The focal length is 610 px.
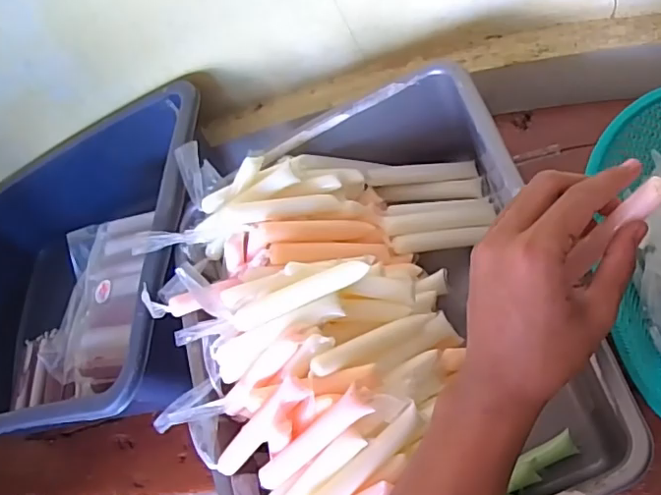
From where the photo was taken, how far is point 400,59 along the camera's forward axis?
2.090 feet

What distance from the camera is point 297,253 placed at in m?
0.506

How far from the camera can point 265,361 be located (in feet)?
1.424

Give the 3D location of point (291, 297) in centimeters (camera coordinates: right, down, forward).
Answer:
(-2.9, 3.5, 44.6)

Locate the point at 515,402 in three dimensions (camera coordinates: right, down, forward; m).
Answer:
(0.096, 0.082, 0.299)

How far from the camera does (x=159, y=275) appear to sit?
0.539 metres

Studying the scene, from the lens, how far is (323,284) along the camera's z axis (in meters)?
0.441

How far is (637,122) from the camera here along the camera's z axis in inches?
17.27

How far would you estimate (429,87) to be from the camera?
0.518 meters

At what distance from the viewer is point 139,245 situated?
0.537 m

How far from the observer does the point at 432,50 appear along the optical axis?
2.055ft
